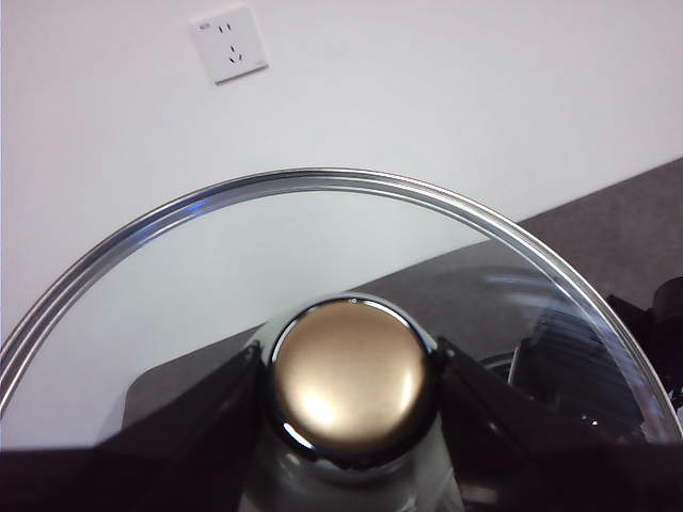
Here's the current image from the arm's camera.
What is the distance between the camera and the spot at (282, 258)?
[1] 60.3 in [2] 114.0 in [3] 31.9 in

3

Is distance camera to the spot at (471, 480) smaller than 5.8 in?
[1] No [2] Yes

2

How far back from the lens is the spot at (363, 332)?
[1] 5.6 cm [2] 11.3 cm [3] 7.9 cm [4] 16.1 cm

2

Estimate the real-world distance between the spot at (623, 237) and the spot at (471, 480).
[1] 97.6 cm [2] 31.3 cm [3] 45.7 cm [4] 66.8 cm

1

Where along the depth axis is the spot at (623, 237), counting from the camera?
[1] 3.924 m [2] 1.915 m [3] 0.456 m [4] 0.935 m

4

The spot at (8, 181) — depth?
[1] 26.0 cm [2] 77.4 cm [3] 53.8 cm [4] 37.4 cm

2

